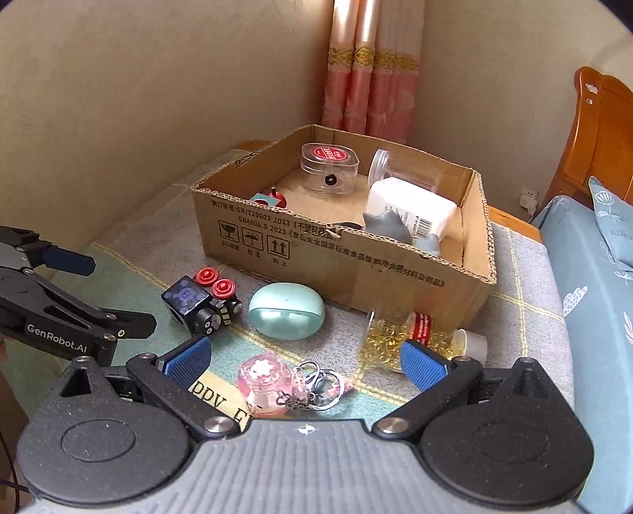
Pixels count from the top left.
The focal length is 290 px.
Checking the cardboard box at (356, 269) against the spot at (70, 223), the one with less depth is the cardboard box at (356, 269).
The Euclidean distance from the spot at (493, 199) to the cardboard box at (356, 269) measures 138.2 centimeters.
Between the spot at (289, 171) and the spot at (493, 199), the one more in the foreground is the spot at (289, 171).
